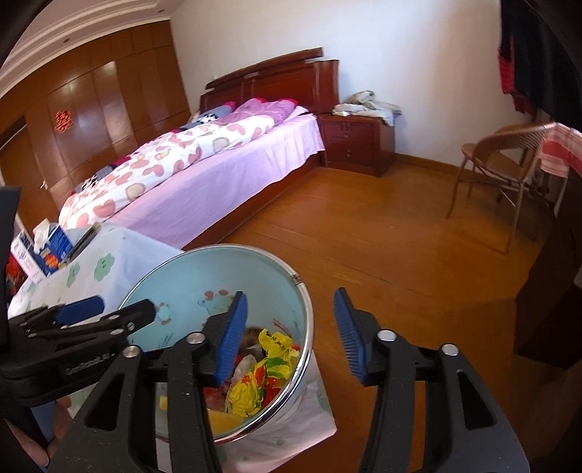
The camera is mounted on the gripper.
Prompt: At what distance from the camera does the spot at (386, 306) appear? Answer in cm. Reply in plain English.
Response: Around 79.0 cm.

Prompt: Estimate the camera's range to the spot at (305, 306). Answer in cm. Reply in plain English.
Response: 17.7 cm.

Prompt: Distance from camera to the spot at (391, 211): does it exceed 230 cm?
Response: no

